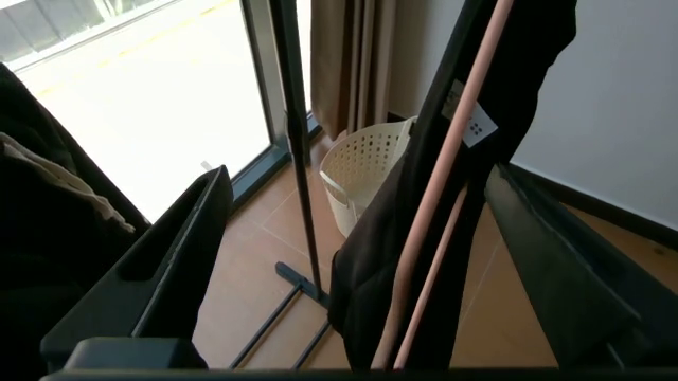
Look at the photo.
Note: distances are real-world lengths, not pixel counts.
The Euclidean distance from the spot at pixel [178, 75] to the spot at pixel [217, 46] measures eighteen centimetres.
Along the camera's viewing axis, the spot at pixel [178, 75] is one hundred fifteen centimetres out.
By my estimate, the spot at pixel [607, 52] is one hundred centimetres from the camera.
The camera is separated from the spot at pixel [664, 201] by one hundred sixteen centimetres.
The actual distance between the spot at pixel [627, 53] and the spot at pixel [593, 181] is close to forty-eight centimetres.
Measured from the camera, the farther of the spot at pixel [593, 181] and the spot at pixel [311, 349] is the spot at pixel [593, 181].
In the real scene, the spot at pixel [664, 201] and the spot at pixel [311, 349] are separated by one hundred twenty-nine centimetres, point to point.
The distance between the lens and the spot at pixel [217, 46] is one hundred twenty-one centimetres.
